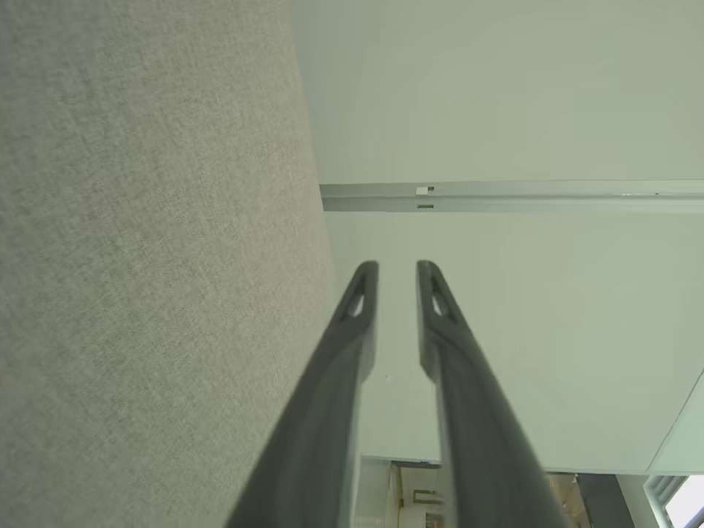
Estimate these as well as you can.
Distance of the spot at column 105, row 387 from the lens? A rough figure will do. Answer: 6 inches
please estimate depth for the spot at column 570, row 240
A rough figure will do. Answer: 27 inches
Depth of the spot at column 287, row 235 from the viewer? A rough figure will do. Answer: 13 inches
